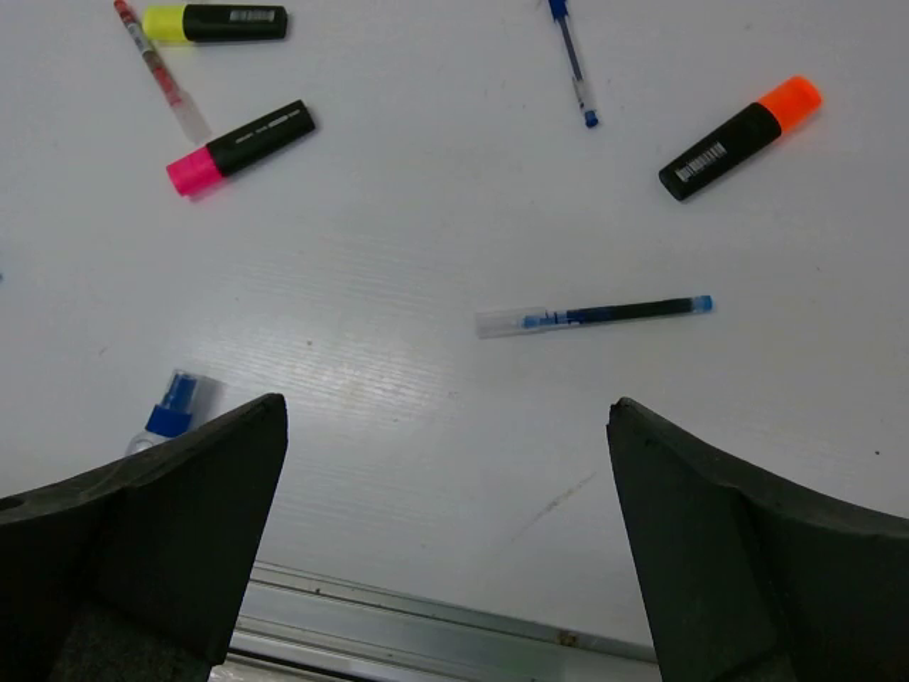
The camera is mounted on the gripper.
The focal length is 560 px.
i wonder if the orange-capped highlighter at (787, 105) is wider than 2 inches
No
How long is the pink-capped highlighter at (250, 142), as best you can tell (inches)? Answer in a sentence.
Based on the photo, the length of the pink-capped highlighter at (250, 142) is estimated at 4.1 inches.
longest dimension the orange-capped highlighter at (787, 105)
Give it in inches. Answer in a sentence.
Taking its longest dimension, the orange-capped highlighter at (787, 105) measures about 4.2 inches.
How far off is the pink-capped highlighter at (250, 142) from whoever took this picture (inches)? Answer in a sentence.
From the lens, the pink-capped highlighter at (250, 142) is about 14.8 inches away.
